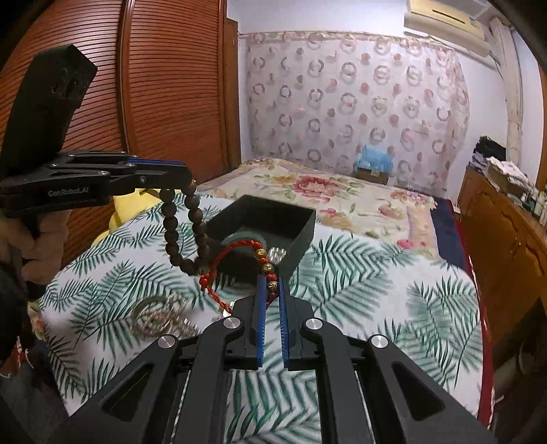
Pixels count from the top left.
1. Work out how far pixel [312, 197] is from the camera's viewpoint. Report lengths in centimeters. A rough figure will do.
About 111 centimeters.
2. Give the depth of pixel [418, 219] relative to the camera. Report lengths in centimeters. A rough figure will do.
About 92 centimeters.
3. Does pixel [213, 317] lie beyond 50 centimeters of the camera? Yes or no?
No.
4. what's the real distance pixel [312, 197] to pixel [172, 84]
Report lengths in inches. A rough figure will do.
About 39 inches.
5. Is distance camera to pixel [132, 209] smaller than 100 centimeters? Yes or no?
Yes.
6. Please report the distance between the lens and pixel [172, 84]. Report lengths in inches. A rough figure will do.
About 32 inches.
